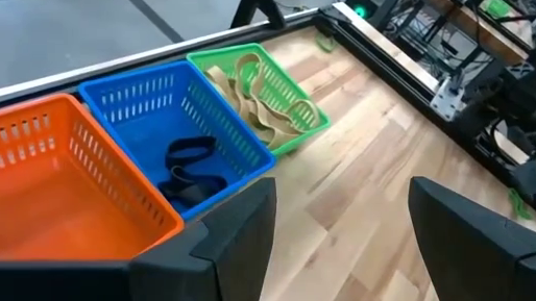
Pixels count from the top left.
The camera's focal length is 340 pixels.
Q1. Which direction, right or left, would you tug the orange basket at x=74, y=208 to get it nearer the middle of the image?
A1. right

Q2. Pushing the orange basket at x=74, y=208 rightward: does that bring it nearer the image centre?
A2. yes

